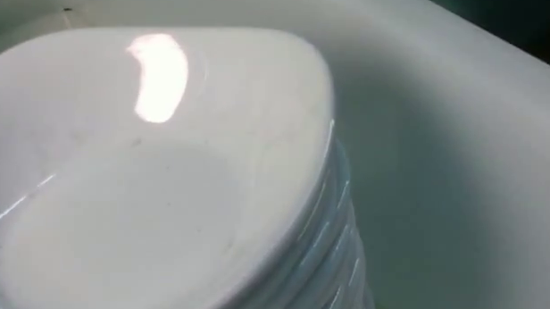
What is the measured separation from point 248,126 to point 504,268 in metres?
0.10

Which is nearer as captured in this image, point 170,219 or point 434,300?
point 170,219

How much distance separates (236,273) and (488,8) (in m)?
0.26

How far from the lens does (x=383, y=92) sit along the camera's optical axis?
273 mm

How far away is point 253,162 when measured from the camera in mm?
222

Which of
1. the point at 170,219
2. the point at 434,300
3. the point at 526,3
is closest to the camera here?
the point at 170,219

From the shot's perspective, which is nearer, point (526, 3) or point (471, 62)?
point (471, 62)

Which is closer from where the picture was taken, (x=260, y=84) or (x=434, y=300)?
(x=260, y=84)

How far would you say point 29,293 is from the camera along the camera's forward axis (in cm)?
20.6

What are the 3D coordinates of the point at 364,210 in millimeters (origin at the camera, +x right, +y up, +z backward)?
(36, -23, -323)

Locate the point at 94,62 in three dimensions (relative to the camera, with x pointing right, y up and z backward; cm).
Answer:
(-5.6, 2.8, -25.3)

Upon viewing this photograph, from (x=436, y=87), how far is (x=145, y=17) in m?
0.25

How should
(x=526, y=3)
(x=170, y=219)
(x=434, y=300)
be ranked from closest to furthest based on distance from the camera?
(x=170, y=219)
(x=434, y=300)
(x=526, y=3)

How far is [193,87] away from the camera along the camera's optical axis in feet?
0.81

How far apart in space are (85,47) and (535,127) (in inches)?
5.41

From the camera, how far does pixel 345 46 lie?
0.28 metres

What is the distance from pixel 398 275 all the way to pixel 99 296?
151 mm

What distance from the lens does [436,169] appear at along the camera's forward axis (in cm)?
26.5

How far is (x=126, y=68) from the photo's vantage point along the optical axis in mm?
253

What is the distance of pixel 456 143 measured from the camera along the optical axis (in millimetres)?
249

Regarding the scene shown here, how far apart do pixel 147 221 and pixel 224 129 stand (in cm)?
3.5

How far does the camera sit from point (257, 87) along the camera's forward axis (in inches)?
9.05

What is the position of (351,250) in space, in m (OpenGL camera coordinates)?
(0.021, -0.027, -0.223)
